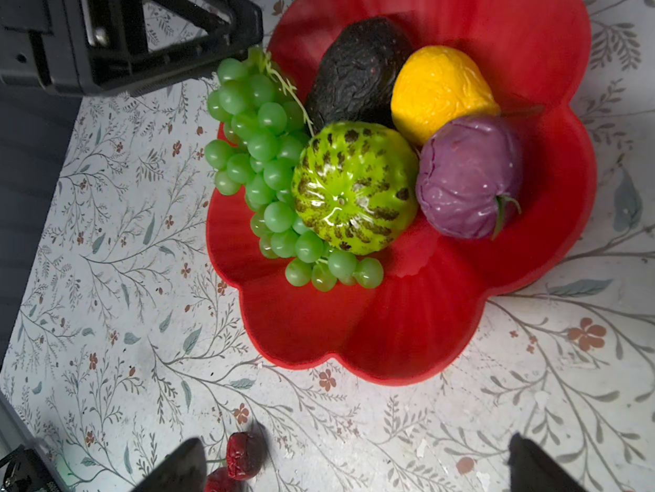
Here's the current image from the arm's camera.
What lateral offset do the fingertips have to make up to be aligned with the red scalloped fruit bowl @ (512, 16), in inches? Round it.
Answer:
3in right
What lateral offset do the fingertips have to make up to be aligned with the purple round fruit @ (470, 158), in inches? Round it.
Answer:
2in right
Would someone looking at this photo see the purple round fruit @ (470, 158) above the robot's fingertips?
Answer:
yes
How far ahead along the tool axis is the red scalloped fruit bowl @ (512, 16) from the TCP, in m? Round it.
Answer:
0.16m
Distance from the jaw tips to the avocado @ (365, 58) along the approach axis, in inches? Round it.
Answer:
7in
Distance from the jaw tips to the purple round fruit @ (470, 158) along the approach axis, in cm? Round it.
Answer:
10cm
